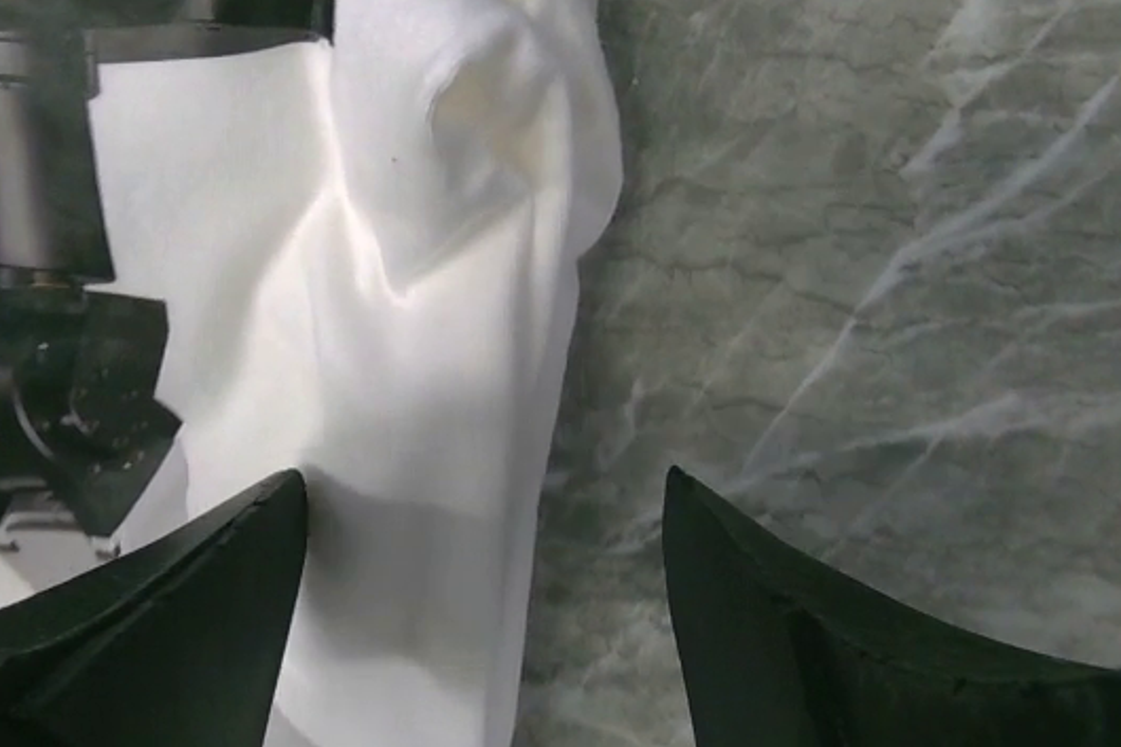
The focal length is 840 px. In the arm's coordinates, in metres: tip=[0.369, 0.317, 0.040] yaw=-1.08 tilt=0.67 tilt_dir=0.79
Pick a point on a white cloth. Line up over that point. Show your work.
White cloth: at (358, 216)
Going straight down, the gripper lands at: (479, 494)
Offset right in the image ≈ -0.017 m
Offset up in the image ≈ 0.049 m
Image right, in the arm's axes = (cos(yaw), sin(yaw)) = (cos(-1.08), sin(-1.08)) = (0.471, -0.882)
Image up, in the arm's axes = (-sin(yaw), cos(yaw)) = (0.882, 0.471)
Move = offset right × image right + offset up × image up = -0.017 × (0.471, -0.882) + 0.049 × (0.882, 0.471) = (0.035, 0.038) m
Target = tip + move = (0.369, 0.317) + (0.035, 0.038) = (0.404, 0.355) m
Distance to move = √(0.035² + 0.038²) = 0.052 m
Lined up already (within 0.02 m)? 0.052 ≥ 0.02, so no
